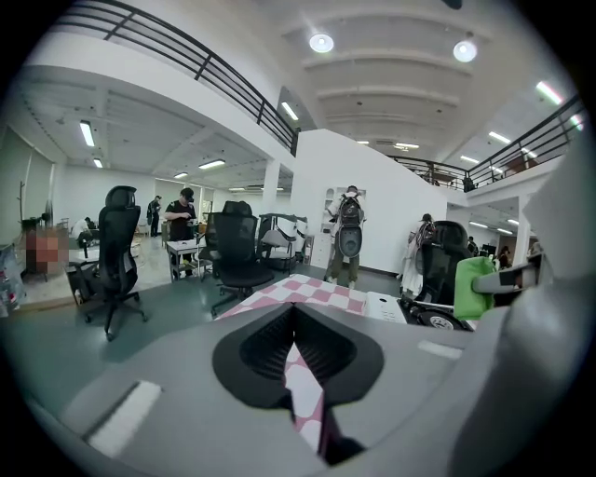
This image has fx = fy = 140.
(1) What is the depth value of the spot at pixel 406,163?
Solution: I'd estimate 380.7 cm.
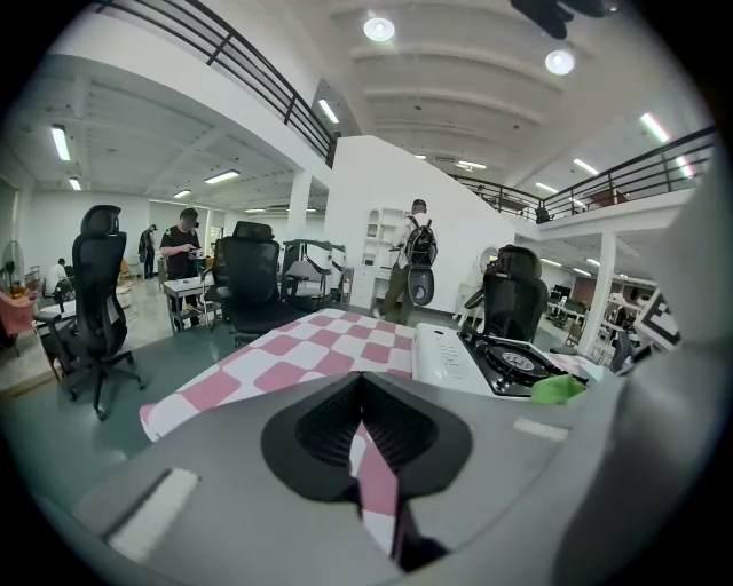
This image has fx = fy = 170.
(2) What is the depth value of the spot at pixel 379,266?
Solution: I'd estimate 335.7 cm.
